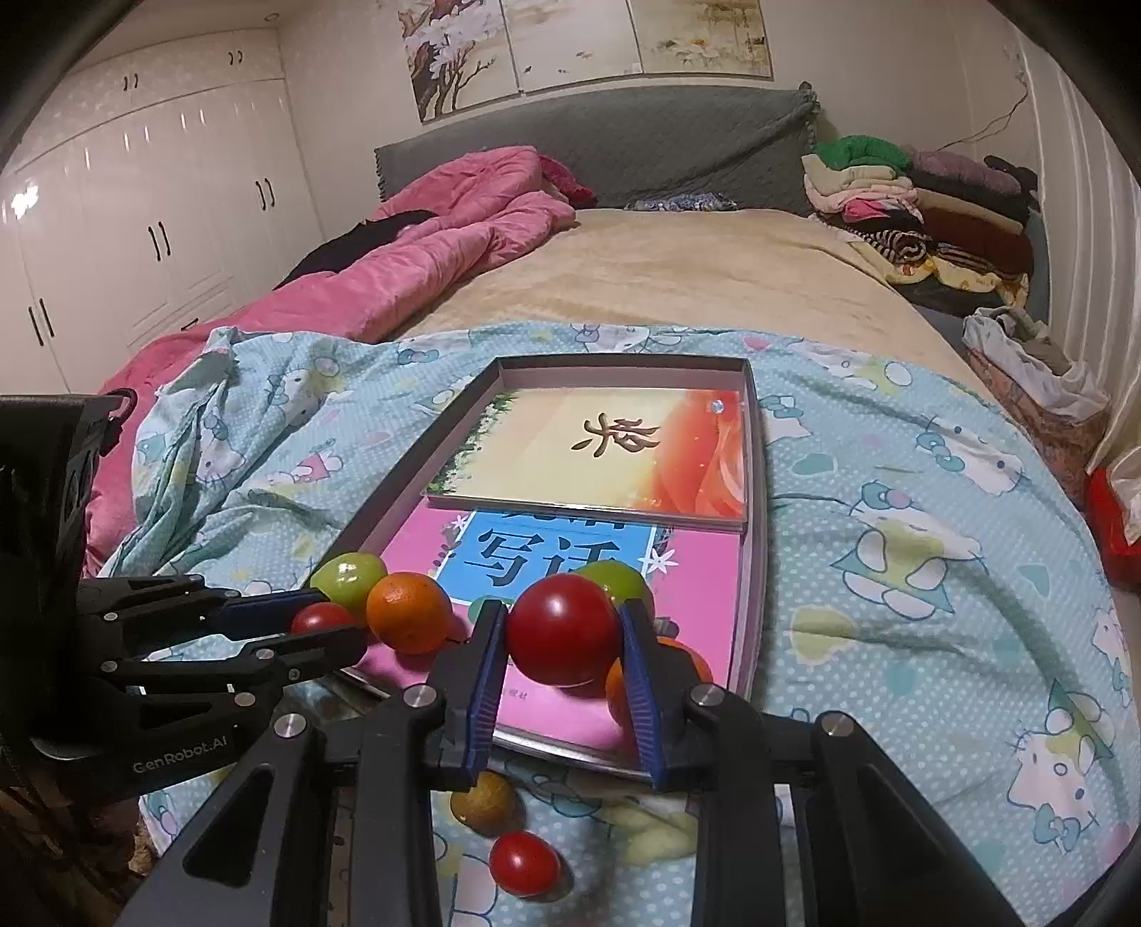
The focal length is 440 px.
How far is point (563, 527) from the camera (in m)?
0.251
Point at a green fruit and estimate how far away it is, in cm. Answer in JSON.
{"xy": [346, 580], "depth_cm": 20.0}
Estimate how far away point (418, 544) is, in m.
0.264
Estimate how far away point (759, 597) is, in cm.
16.1
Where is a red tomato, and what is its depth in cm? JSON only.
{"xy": [564, 632], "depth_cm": 10.3}
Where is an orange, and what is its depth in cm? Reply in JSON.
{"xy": [410, 606], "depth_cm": 18.4}
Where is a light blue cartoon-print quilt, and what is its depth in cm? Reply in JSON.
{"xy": [893, 642], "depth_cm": 15.9}
